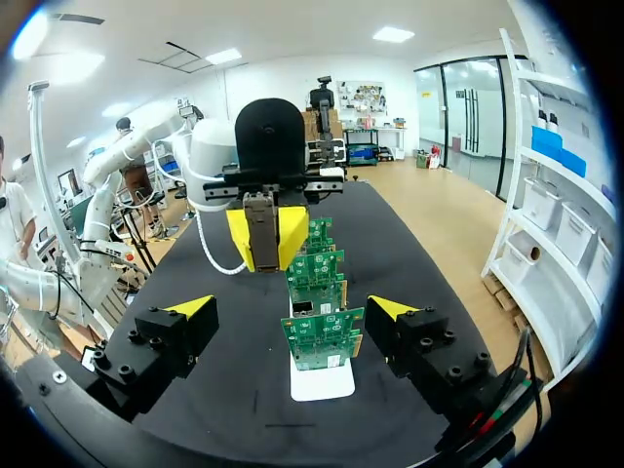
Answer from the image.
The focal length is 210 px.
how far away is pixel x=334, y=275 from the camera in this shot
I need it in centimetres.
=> 22.6 centimetres
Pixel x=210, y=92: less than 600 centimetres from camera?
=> Yes
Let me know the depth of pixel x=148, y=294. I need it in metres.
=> 0.372 metres
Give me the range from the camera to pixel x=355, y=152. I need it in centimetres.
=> 370.1 centimetres
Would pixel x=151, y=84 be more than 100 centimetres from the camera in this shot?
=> Yes
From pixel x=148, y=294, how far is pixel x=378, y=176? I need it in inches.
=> 130.2 inches
